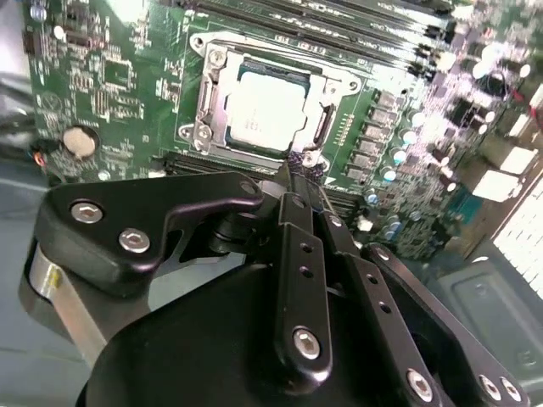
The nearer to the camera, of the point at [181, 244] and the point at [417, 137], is the point at [181, 244].
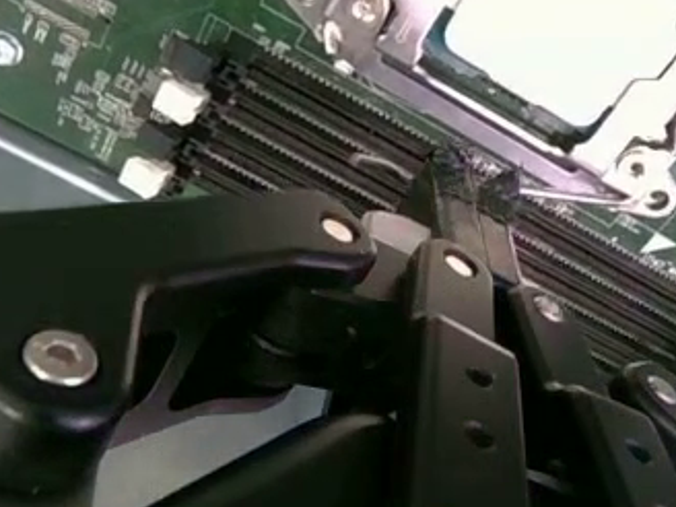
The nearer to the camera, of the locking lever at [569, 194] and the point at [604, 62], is the point at [604, 62].
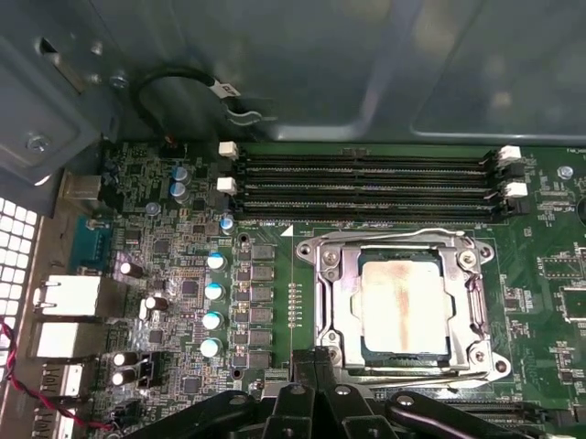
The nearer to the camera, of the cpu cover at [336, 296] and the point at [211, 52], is the point at [211, 52].
